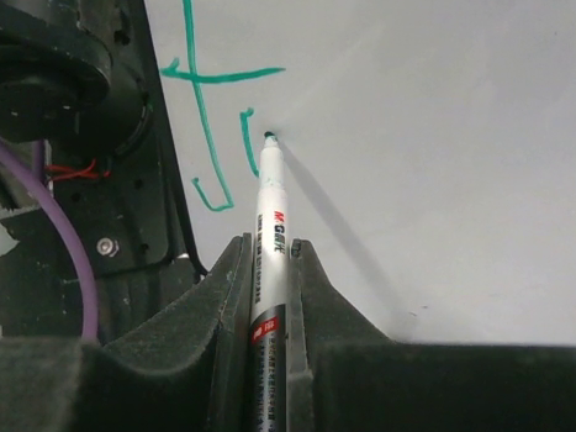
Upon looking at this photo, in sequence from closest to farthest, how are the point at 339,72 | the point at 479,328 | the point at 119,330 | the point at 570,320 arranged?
the point at 339,72 < the point at 570,320 < the point at 479,328 < the point at 119,330

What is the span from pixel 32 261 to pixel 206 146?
18.0 cm

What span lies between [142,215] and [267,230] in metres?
0.191

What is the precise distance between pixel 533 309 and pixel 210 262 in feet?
0.506

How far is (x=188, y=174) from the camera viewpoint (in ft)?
0.744

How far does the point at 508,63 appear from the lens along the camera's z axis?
139 millimetres

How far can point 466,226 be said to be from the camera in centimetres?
19.0

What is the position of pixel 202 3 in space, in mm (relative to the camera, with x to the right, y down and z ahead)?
(-25, -64, 157)

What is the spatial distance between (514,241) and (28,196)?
284 millimetres

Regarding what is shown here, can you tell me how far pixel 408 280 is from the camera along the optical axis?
22.8cm

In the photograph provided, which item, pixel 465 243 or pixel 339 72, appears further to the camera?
pixel 465 243

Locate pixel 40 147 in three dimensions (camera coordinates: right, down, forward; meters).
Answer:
(-0.154, -0.043, 0.331)

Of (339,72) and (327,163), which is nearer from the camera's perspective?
(339,72)

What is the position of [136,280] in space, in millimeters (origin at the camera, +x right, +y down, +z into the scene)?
(-89, 38, 320)

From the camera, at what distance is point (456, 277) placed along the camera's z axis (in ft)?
0.700

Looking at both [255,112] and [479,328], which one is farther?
[479,328]

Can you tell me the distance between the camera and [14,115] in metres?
0.240

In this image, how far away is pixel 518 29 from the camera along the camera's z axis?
13.1 centimetres

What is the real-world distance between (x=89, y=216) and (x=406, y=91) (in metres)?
0.231

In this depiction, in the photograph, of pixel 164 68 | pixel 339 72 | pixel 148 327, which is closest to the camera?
pixel 148 327

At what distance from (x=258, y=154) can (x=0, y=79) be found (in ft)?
0.363

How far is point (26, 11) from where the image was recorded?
20.2 cm

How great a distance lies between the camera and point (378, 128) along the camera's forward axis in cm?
17.1
